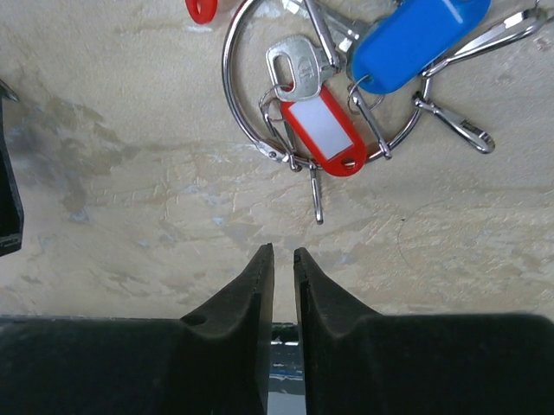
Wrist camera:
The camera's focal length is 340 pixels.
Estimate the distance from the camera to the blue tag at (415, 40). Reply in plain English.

Roughly 11.3 cm from the viewpoint.

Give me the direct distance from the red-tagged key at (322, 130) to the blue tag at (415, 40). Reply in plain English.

It's about 5.0 cm.

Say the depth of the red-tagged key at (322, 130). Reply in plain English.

About 14.9 cm.

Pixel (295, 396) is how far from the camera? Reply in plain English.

The camera is 38.8 cm from pixel (295, 396).

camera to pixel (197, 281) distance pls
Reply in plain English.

Roughly 27.4 cm from the viewpoint.

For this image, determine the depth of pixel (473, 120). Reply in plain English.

It's 13.7 cm away.

